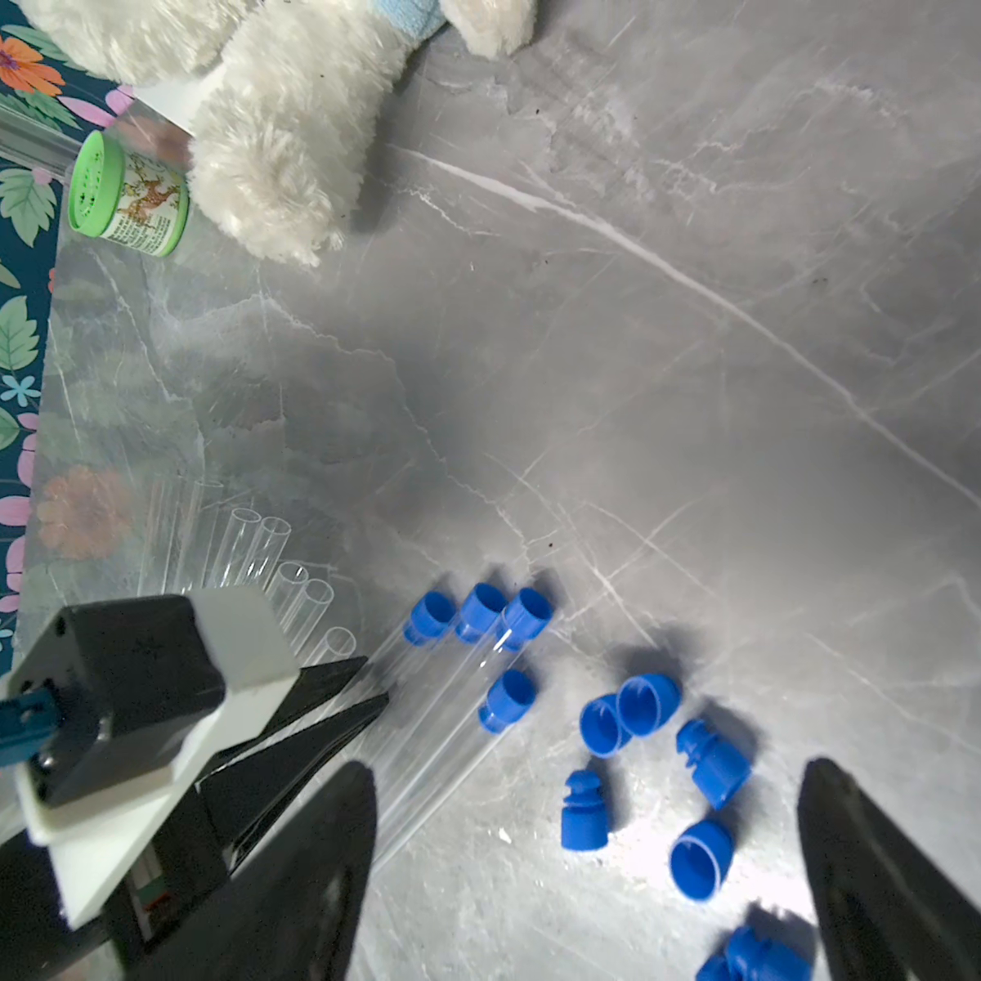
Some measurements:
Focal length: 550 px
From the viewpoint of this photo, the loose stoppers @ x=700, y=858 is 15.7 cm away.
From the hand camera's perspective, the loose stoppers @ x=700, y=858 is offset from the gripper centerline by 7.3 cm down.
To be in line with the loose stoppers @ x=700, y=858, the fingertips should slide 3.6 cm right.
